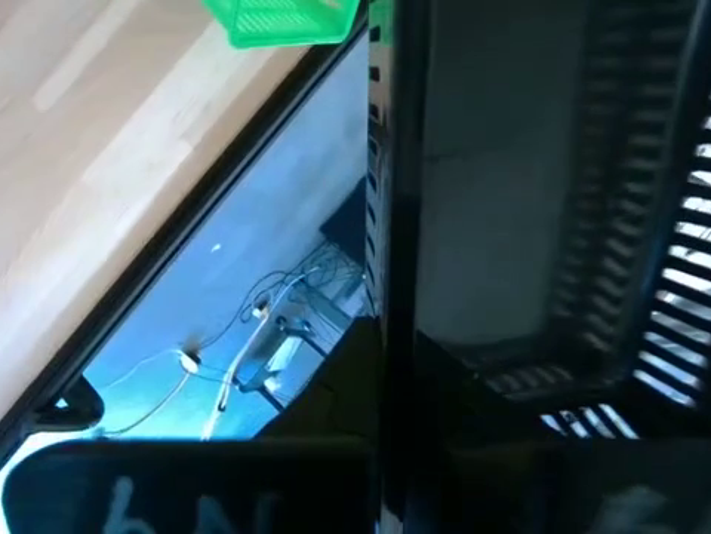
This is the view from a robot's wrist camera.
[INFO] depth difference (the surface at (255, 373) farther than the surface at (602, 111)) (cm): 321.1
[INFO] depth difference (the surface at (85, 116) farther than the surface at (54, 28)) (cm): 4.2
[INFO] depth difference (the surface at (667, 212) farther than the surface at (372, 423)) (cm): 14.3
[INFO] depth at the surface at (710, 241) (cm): 20.1
